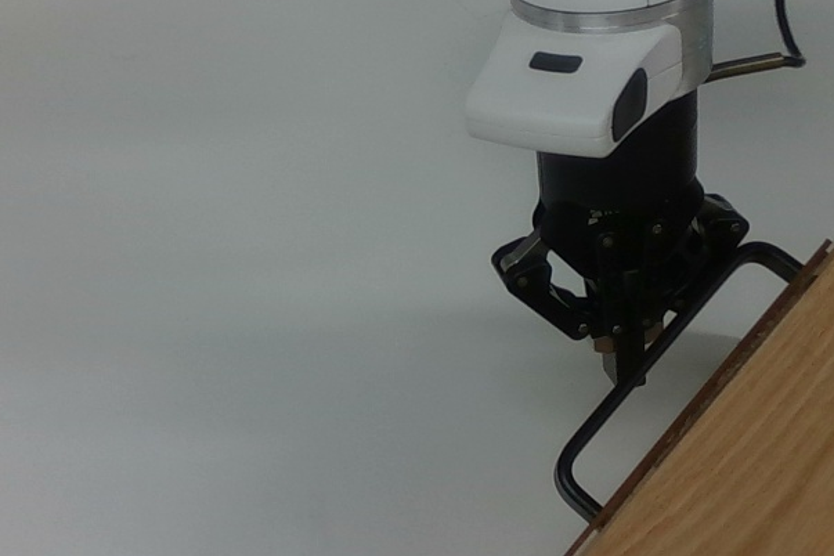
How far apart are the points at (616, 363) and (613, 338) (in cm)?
2.2
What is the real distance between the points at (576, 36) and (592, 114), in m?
0.044
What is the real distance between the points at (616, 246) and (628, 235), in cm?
1.3
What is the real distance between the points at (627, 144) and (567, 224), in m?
0.061
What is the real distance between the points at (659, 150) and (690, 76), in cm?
3.7
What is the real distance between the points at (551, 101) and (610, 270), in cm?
13.7
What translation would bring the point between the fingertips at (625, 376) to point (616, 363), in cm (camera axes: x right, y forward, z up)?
-0.8, -1.6, 0.9
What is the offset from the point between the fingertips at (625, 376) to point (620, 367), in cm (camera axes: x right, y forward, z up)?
-0.7, -1.9, 0.7
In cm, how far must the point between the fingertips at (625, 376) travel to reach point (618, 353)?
2.9
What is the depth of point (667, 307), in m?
0.630
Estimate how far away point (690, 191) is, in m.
0.594
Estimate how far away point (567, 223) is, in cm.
58.8
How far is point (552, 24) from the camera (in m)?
0.516
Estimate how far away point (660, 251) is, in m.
0.599
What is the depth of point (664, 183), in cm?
55.7
